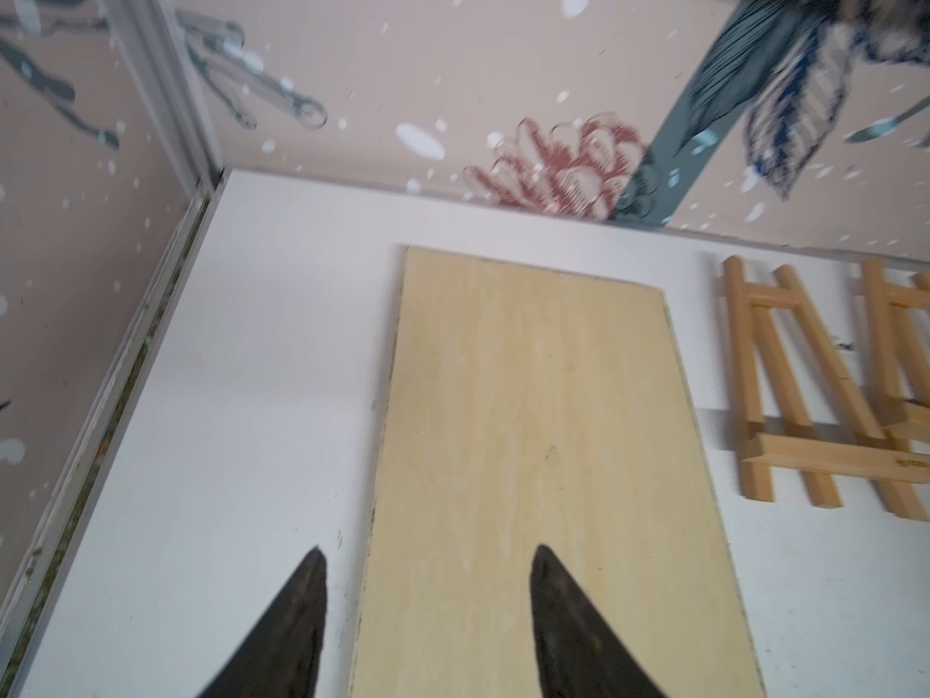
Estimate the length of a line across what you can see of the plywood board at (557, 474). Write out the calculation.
Physical size ≈ 29.6 cm
Edge pixels: (377, 474), (707, 474)
Size in the image = 707 − 377 = 330 px
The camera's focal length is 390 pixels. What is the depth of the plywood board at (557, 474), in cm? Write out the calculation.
Distance from the camera = focal length × physical size ÷ size in the image = 390 × 29.6 ÷ 330 = 35.0 cm
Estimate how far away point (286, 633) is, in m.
0.068
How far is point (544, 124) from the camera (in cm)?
46.2
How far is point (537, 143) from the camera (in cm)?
47.9
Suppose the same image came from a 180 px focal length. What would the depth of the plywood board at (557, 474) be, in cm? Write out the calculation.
Distance from the camera = focal length × physical size ÷ size in the image = 180 × 29.6 ÷ 330 = 16.1 cm
